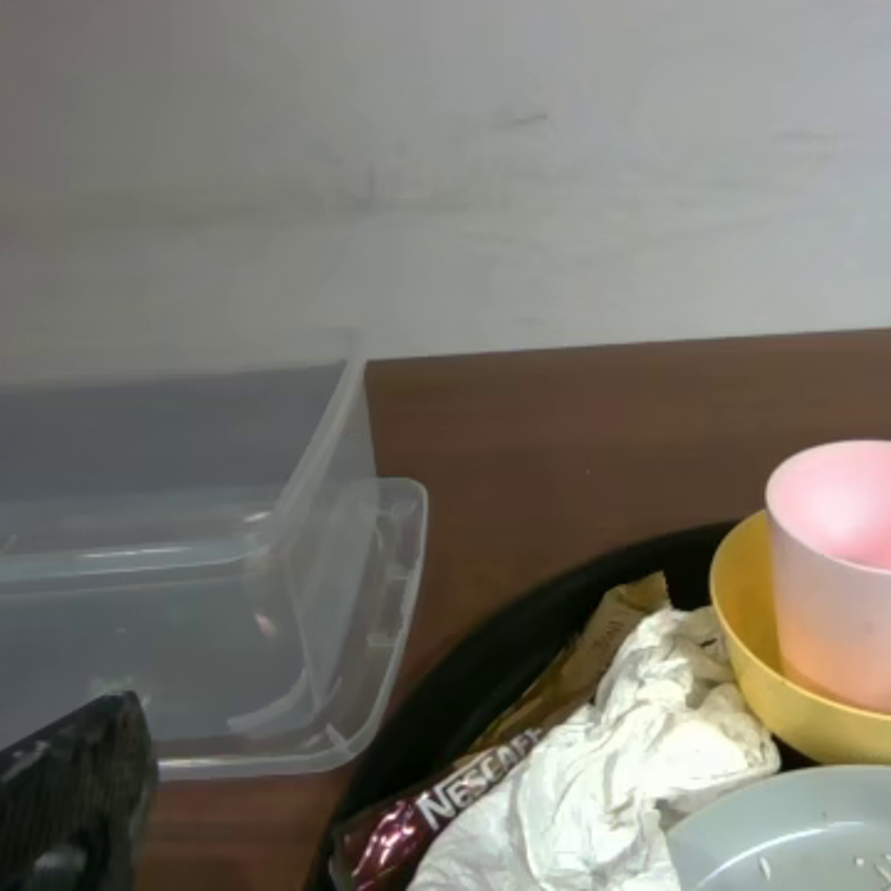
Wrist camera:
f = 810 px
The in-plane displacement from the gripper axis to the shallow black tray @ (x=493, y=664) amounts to 2.1cm left and 14.5cm down.
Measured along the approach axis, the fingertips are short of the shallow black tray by 17.8cm.
